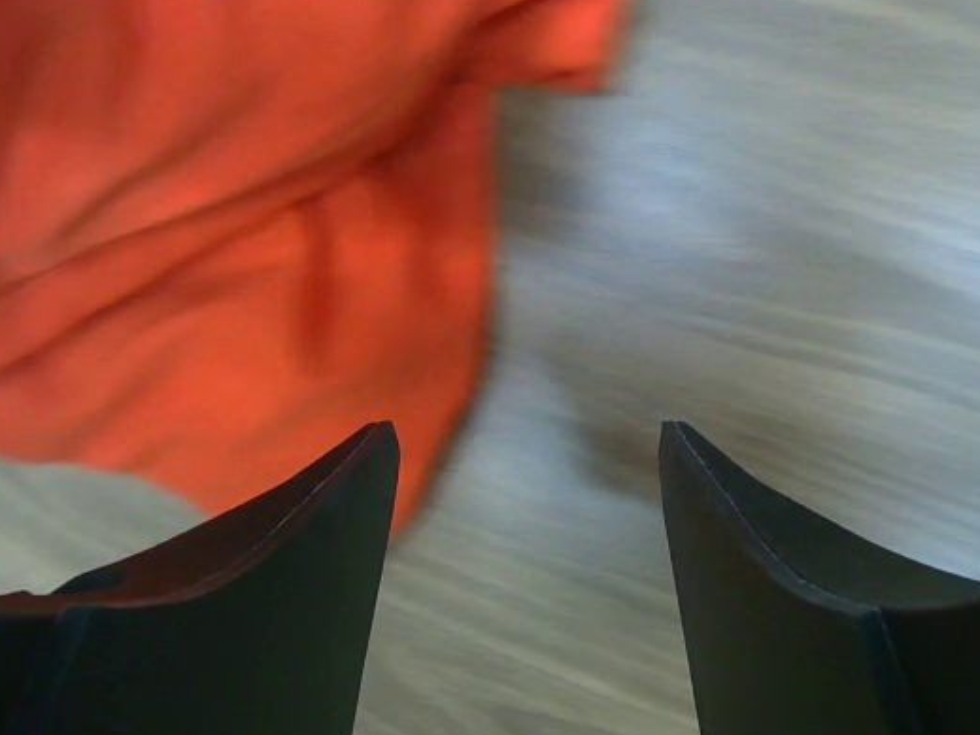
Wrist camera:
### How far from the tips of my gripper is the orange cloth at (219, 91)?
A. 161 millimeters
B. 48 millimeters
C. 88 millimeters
C

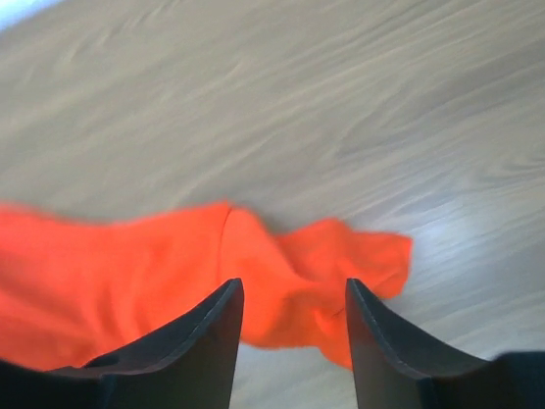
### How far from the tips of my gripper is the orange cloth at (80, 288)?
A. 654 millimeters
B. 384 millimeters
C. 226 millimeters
C

